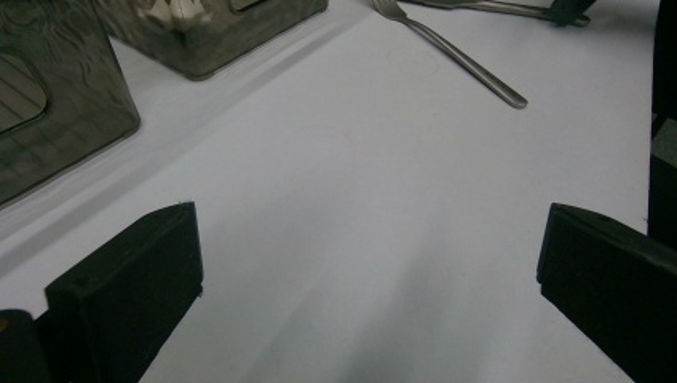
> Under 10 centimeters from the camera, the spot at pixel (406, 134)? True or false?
false
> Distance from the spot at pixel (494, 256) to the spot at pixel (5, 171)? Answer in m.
0.220 meters
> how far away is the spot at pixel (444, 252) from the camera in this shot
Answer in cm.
16.4 centimeters
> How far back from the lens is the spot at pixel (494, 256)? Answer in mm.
166 millimeters
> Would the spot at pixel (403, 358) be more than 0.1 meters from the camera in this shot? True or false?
true
